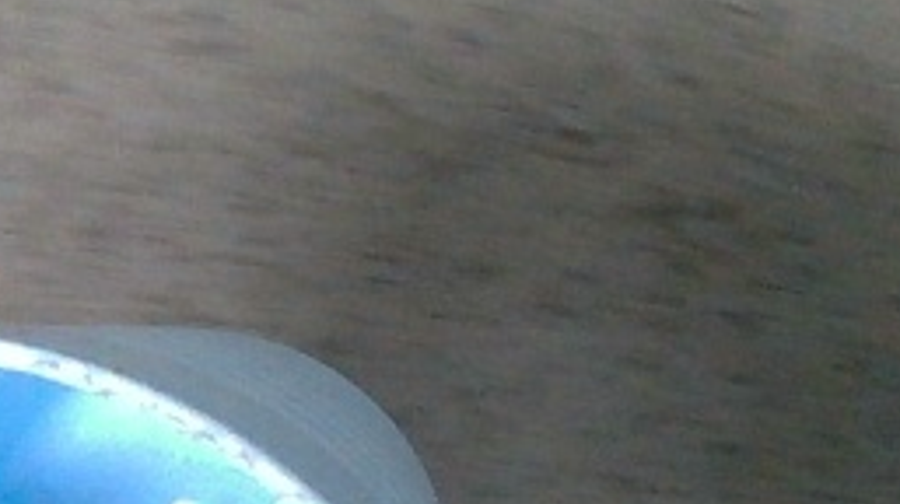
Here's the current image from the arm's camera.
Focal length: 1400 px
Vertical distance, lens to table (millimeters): 212
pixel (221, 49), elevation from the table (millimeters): 0
